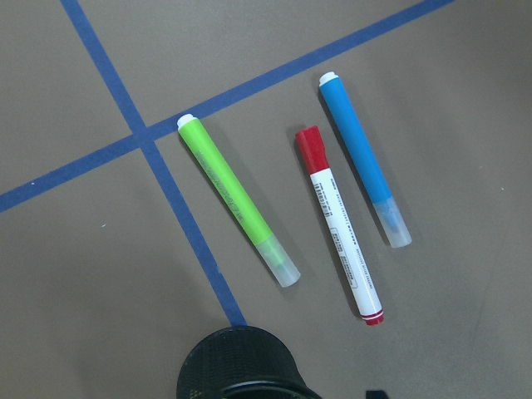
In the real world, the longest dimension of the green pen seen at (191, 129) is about 13 centimetres.
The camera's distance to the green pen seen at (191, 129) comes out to 25 centimetres.
